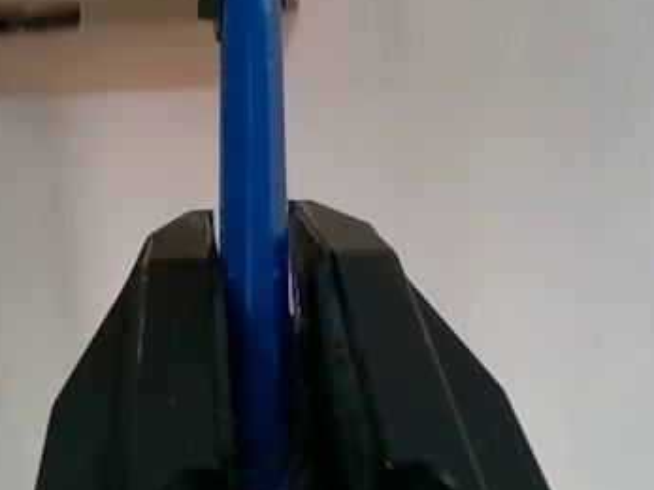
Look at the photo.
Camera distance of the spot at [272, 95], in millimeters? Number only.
84
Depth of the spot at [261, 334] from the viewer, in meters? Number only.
0.075
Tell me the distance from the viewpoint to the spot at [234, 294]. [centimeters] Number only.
7.6
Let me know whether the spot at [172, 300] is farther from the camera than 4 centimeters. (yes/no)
yes
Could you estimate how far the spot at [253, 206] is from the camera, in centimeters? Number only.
7.9
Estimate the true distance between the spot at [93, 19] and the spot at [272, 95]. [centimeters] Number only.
4.7
